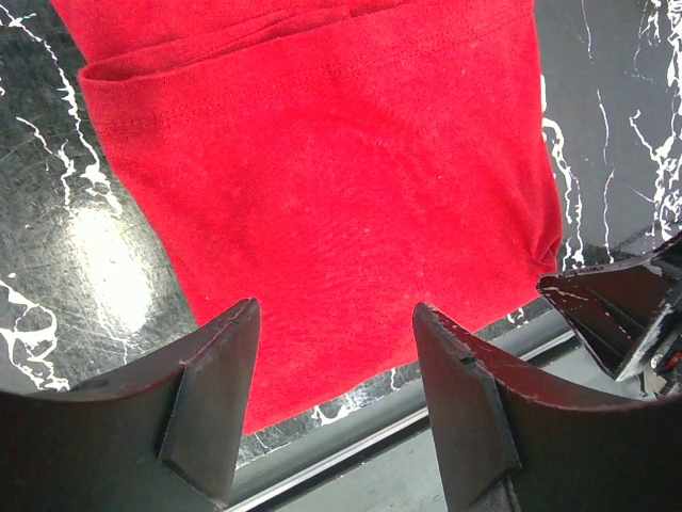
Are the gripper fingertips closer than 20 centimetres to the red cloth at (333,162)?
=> yes
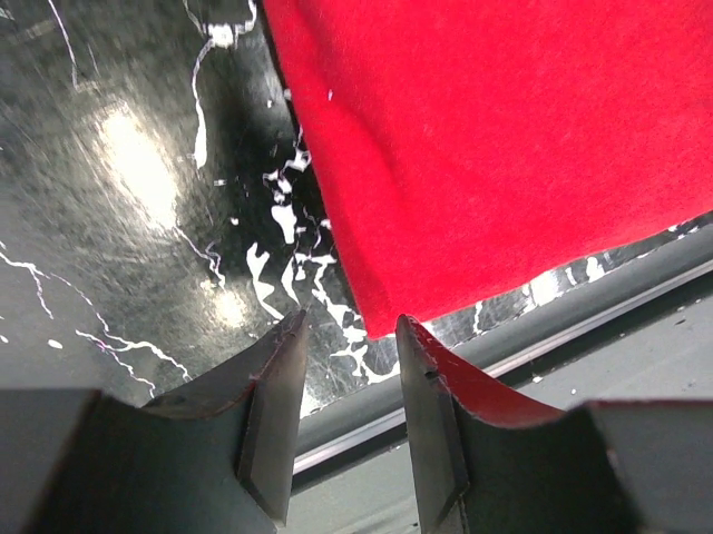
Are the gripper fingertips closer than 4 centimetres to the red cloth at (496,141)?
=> no
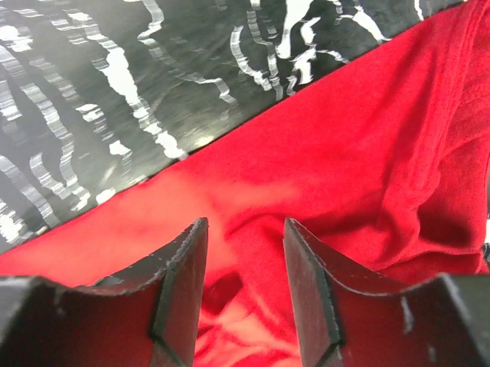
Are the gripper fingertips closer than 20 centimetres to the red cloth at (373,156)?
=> yes
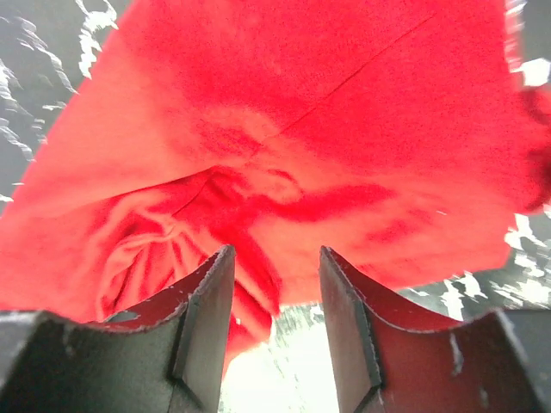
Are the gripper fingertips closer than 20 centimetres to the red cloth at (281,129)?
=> yes
